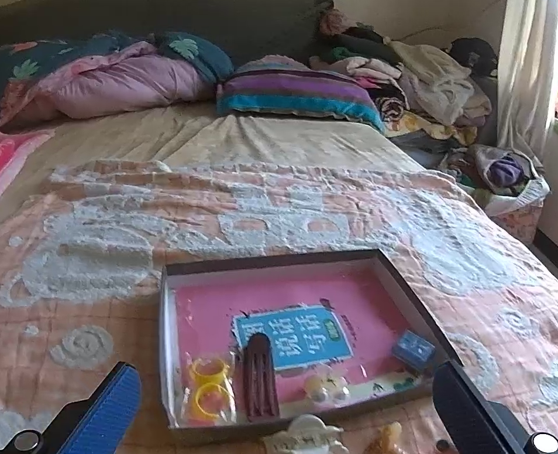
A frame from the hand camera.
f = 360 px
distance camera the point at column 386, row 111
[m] 1.631 m
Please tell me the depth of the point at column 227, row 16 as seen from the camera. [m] 1.743 m
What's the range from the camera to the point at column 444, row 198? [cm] 80.4 cm
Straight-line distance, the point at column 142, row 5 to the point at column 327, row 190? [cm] 166.3 cm
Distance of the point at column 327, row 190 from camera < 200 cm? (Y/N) Y
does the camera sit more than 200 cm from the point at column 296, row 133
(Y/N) N
